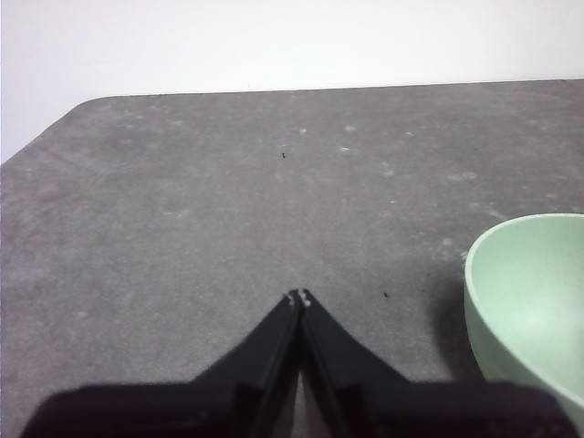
deeper of the green bowl @ (534, 291) and pixel (46, 54): Pixel (46, 54).
direct distance pixel (244, 391)–pixel (215, 337): 8.9 in.
dist pixel (340, 221) to the green bowl @ (534, 291): 6.8 in.
pixel (244, 391) distance from lens: 2.4 in.
depth at pixel (77, 33): 26.7 in.
